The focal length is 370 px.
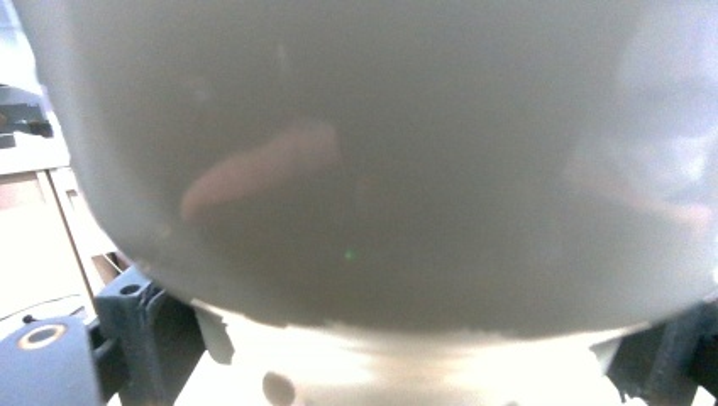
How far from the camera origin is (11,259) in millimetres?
1290

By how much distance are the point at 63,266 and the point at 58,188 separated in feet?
0.994

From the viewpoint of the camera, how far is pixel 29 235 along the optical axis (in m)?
1.295

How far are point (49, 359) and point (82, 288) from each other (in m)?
1.732

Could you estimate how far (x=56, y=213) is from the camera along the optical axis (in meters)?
1.312

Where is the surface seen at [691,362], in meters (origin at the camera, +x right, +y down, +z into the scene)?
(0.064, 0.031, 0.071)

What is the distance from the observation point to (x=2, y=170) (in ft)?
3.967

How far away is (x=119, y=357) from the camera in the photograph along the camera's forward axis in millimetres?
70

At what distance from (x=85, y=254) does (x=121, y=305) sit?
1.668 meters

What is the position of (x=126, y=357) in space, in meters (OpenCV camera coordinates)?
(-0.045, 0.030, 0.071)

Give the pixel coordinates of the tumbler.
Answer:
(381, 170)

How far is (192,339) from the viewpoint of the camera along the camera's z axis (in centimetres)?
8.2

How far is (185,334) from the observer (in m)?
0.080

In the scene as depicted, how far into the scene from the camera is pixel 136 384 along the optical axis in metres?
0.072
